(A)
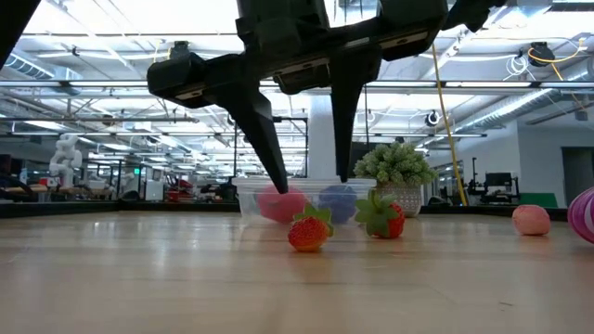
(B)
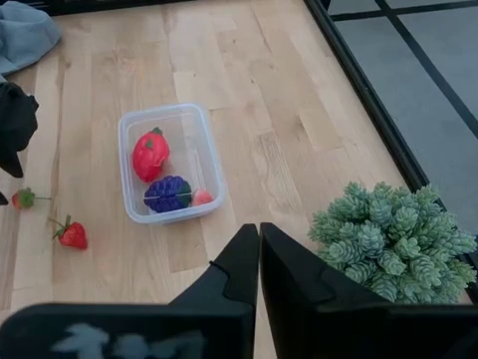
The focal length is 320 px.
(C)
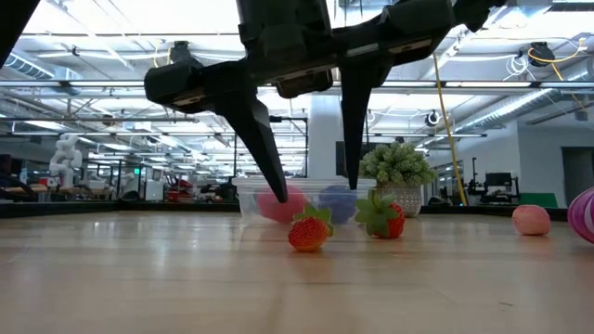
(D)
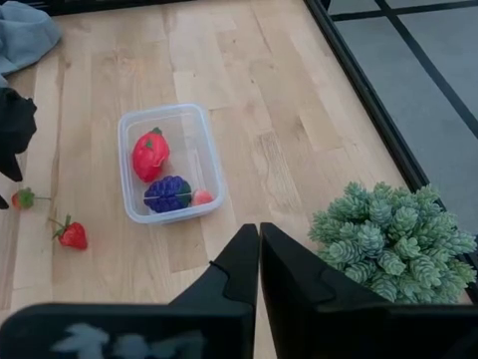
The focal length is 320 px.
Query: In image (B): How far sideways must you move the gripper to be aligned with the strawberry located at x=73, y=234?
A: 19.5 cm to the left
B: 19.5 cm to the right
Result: A
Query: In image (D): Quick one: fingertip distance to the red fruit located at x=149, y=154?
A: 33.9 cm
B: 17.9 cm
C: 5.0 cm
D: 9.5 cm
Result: A
